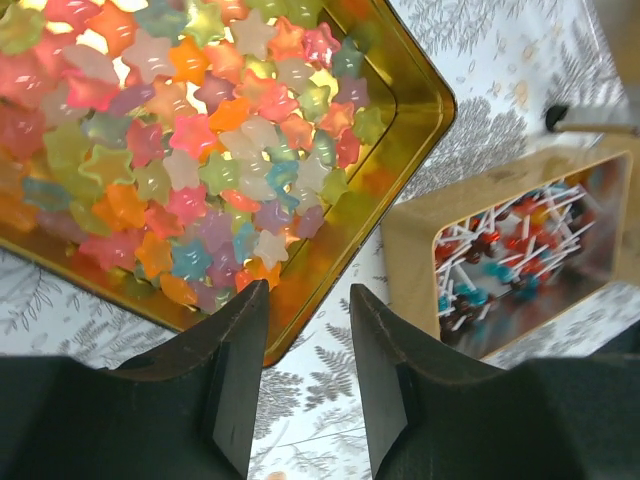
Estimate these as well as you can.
Prompt: depth from camera for point [275, 23]
Answer in cm. No need to be exact. Tell me briefly.
Response: Estimated at 19cm.

Prompt: Measure how far point [275, 23] and point [425, 194] are from each other. Answer in cm. No need to be exact. Tell me briefly.
Response: About 15cm, straight-line.

Prompt: Checking: how far is point [505, 25] from point [288, 182]? Answer in cm. No need to be exact. Answer in a sentence.
Response: It's about 19cm.

Prompt: At what distance from the camera does point [60, 289] appear? Answer in cm. No need to be exact. Answer in a sentence.
Response: I'd say 19cm.

Prompt: How far is point [288, 182] from where the picture was taken? Answer in cm. No need to be exact. Tell me briefly.
Response: Looks like 21cm.

